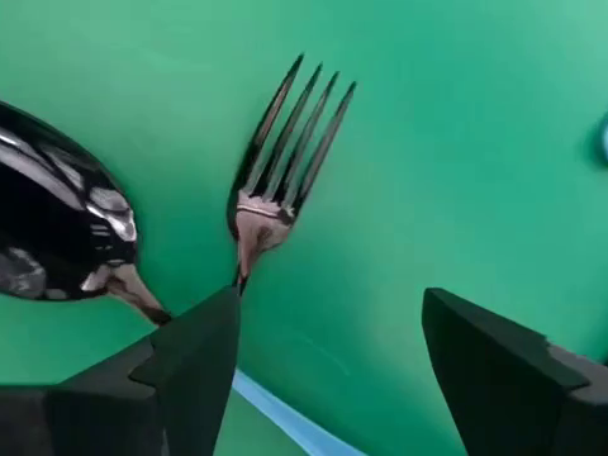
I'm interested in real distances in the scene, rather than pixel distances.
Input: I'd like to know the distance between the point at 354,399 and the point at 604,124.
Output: The distance is about 14.4 centimeters.
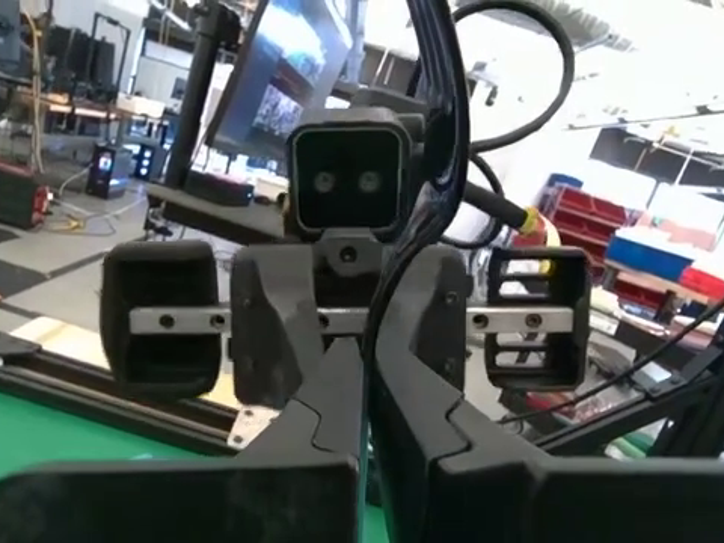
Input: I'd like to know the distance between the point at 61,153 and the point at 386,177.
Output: The distance is about 445.0 centimeters.
